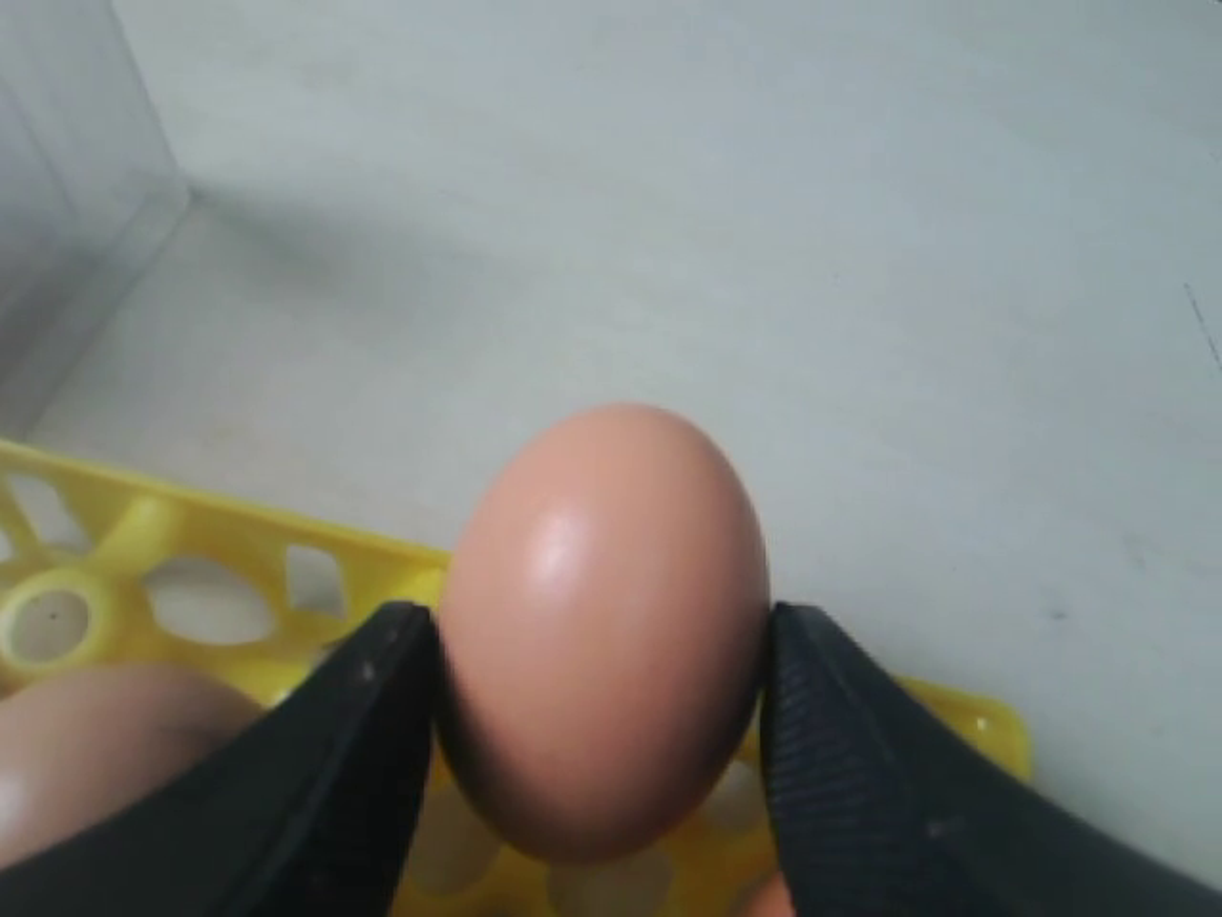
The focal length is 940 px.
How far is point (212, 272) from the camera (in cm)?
21.0
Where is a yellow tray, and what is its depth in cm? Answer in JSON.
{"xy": [121, 564], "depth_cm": 14.2}
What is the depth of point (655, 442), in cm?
11.4
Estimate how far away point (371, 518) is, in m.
0.190
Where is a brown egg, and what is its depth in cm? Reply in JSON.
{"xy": [604, 616], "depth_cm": 10.2}
